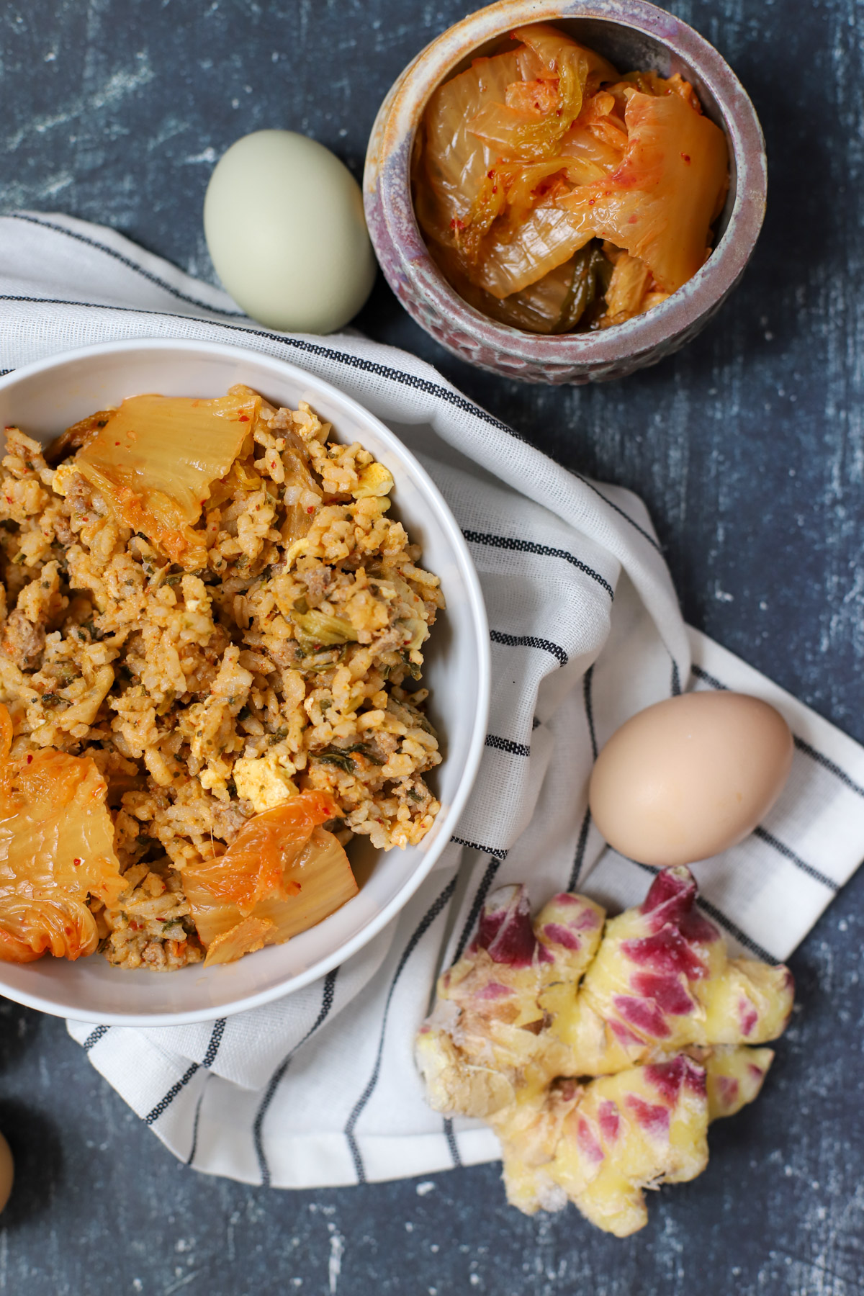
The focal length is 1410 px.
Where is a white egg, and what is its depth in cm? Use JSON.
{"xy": [289, 232], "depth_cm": 36.5}
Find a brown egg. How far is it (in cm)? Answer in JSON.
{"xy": [690, 775], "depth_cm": 37.3}
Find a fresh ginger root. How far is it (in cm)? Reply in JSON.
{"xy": [601, 1043], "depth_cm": 39.4}
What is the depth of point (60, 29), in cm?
40.1
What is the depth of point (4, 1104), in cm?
42.1
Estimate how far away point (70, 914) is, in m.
0.323
